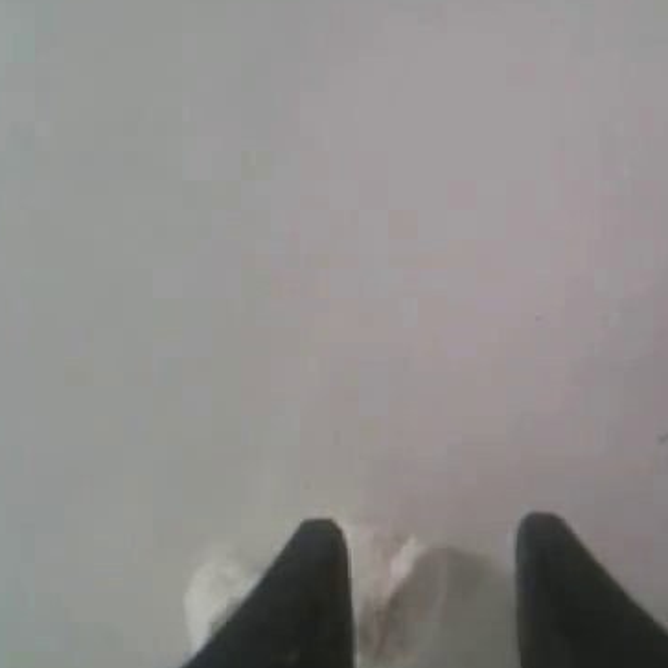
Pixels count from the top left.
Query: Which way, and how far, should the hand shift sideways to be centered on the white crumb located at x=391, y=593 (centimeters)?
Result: 0.5 cm left
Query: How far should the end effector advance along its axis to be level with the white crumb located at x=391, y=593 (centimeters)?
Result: Roughly 1.8 cm
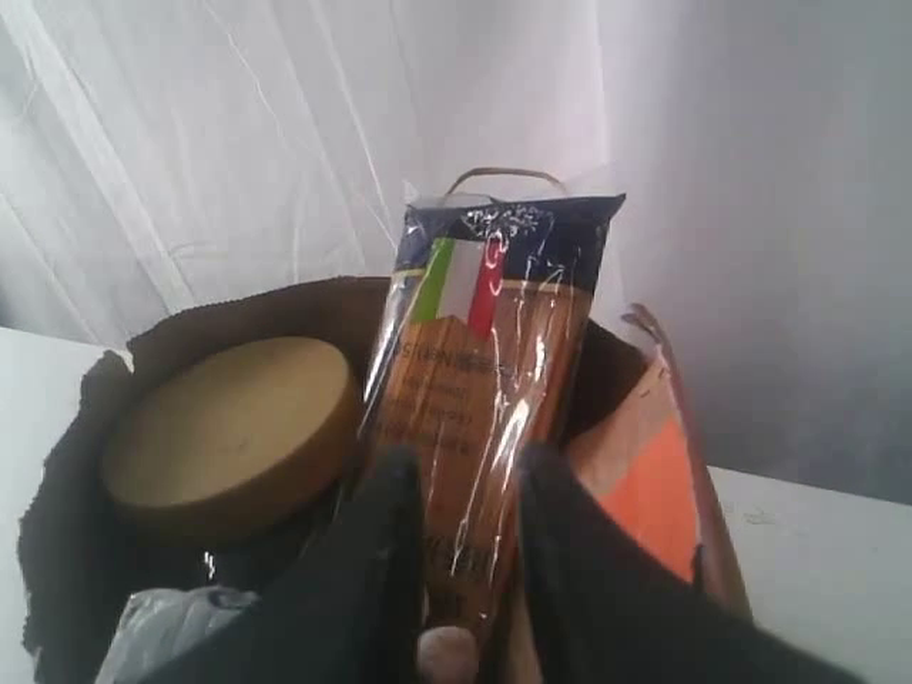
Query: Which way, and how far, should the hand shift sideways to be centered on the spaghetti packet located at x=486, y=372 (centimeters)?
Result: 1.1 cm right
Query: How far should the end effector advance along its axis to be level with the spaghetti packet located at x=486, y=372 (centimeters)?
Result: Roughly 11.9 cm
